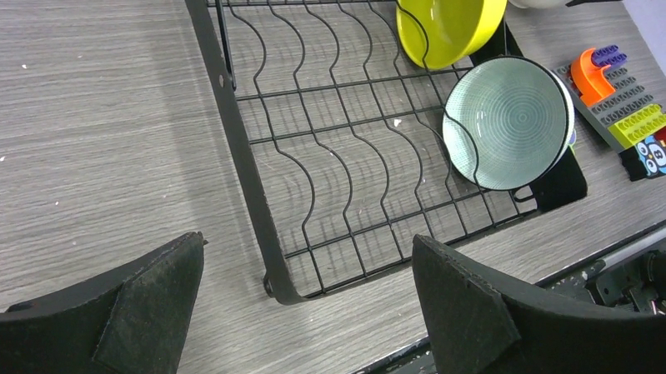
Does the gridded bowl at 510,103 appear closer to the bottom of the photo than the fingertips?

No.

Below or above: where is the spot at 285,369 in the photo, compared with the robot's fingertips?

In the photo, the spot at 285,369 is below the robot's fingertips.

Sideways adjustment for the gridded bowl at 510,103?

It's 17.7 cm to the right.

